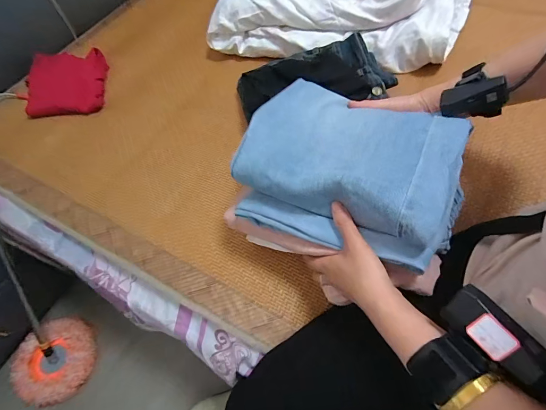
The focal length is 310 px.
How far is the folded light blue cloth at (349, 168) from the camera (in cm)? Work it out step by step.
Edges: (241, 139), (464, 199)
Real size ≈ 28.5 cm
Size in the image = √((464 - 241)² + (199 - 139)²) = 231 px
Depth = focal length · real size / size in the image = 310 · 28.5 / 231 = 38.2 cm
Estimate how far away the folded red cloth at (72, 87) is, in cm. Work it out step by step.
Edges: (26, 83), (105, 83)
Real size ≈ 18.5 cm
Size in the image = 105 - 26 = 79 px
Depth = focal length · real size / size in the image = 310 · 18.5 / 79 = 72.6 cm
